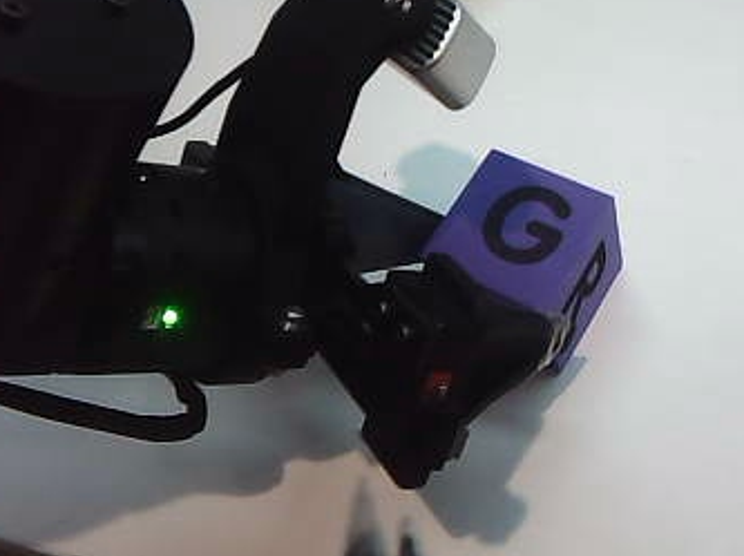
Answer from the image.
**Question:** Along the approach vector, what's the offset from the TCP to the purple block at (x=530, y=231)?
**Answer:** The purple block at (x=530, y=231) is 22.4 centimeters ahead.

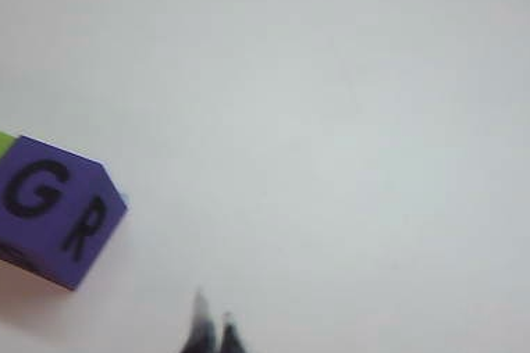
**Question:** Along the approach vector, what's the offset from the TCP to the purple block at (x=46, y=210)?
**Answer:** The purple block at (x=46, y=210) is 16.0 centimeters ahead.

